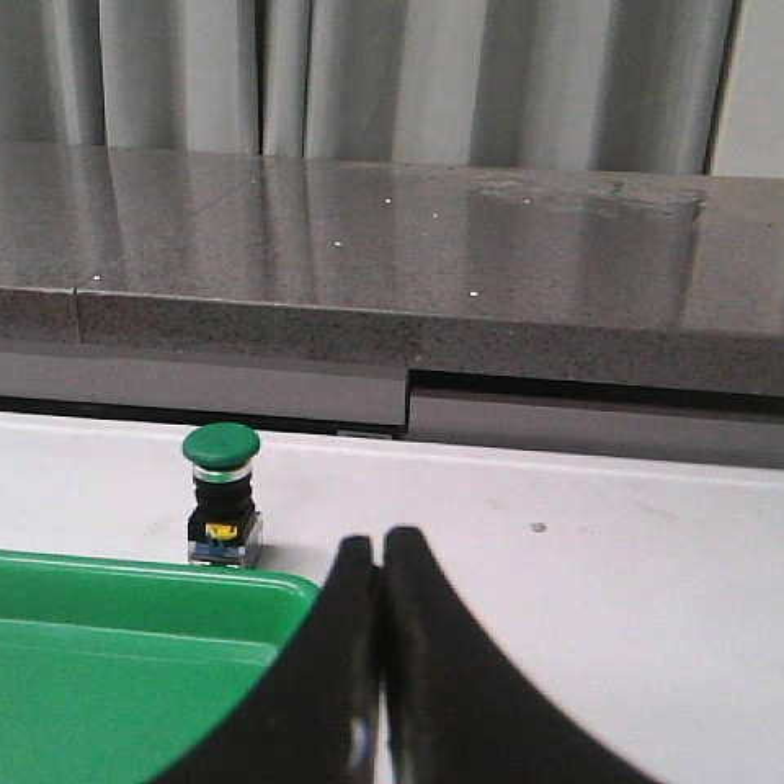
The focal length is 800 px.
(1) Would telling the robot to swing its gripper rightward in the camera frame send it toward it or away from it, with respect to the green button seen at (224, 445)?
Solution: Away from it.
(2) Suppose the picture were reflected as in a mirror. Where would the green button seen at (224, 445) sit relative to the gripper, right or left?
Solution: Right.
